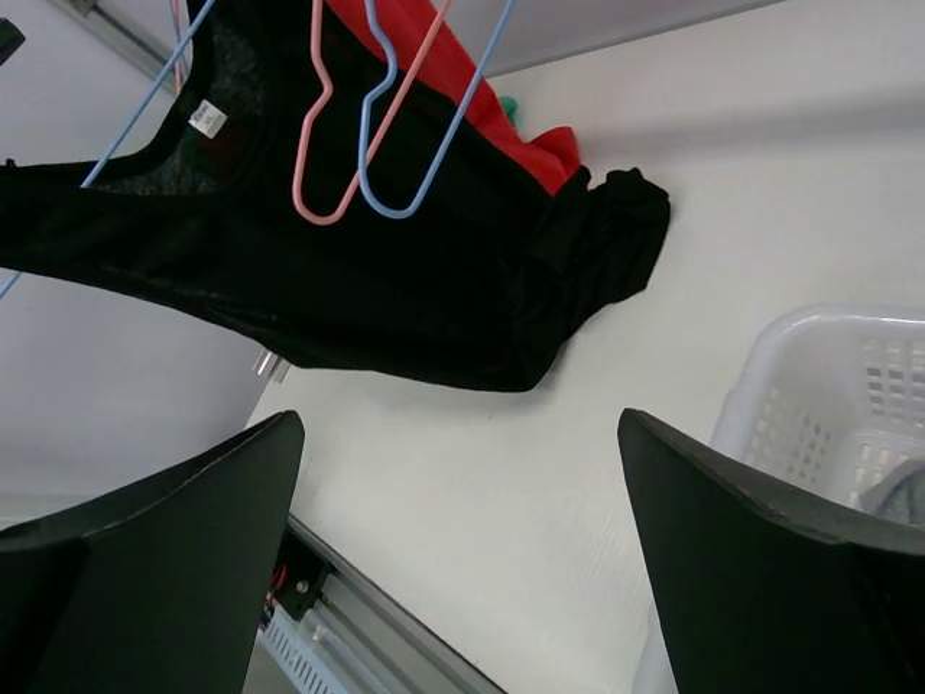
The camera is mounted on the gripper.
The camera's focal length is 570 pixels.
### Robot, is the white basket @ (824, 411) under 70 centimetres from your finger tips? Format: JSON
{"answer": true}

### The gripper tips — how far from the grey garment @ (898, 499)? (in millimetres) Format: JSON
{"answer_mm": 321}

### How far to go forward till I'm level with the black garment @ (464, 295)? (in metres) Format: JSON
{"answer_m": 0.303}

